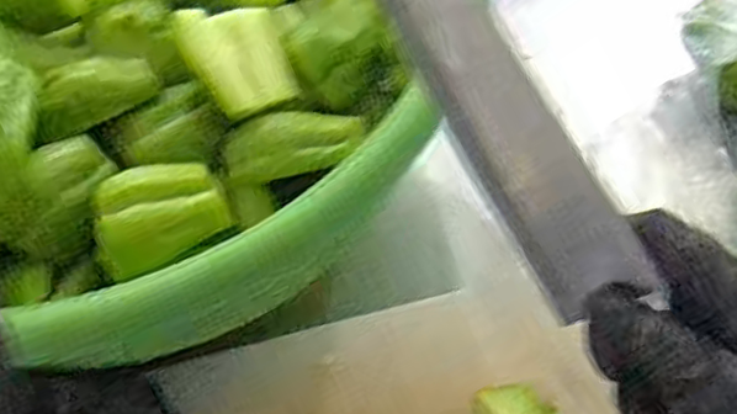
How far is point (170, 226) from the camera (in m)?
0.388
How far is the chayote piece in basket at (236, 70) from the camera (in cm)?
42.7
